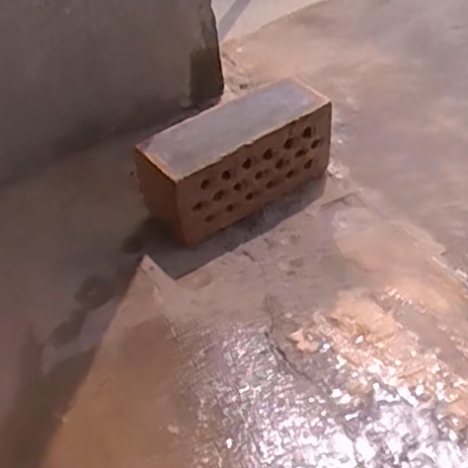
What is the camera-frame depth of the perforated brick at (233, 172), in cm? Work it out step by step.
Edges: (145, 206), (332, 103)
Actual size parallel to the image plane: about 25.7 cm
Size in the image = sqrt((332 - 145)^2 + (206 - 103)^2) = 213 px
Focal length: about 630 px
Distance from the camera = focal length * actual size / size in the image = 630 * 25.7 / 213 = 76.0 cm
